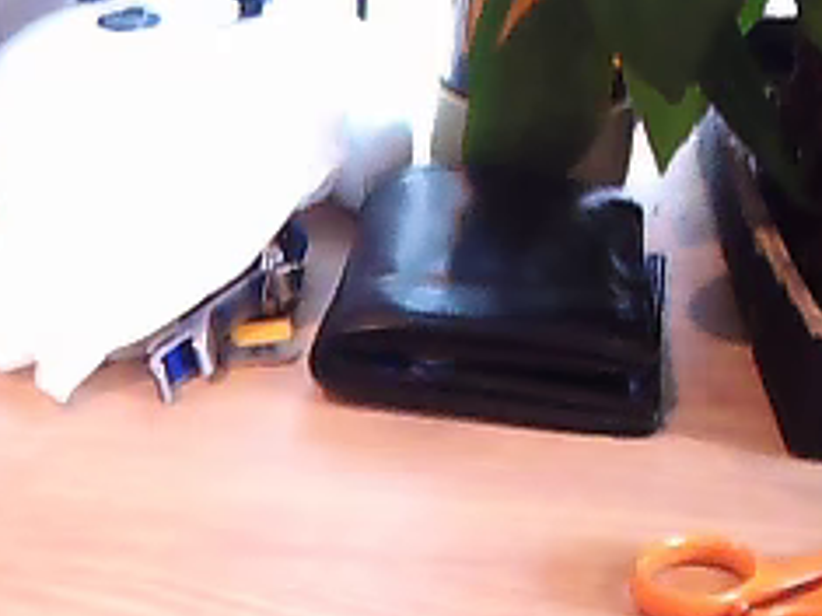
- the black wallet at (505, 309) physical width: 86 mm
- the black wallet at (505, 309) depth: 431 mm
